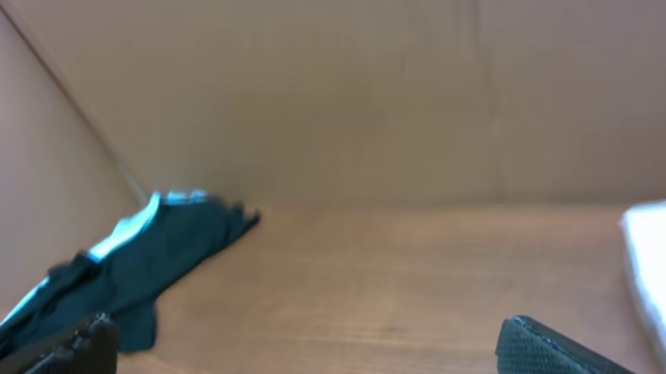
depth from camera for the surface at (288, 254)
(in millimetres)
684 mm
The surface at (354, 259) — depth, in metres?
0.625 m
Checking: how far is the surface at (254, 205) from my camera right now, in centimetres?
87.0 cm
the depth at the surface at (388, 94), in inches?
23.2 in
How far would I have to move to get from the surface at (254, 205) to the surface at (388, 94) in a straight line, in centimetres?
41.3 cm
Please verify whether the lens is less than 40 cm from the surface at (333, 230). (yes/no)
no
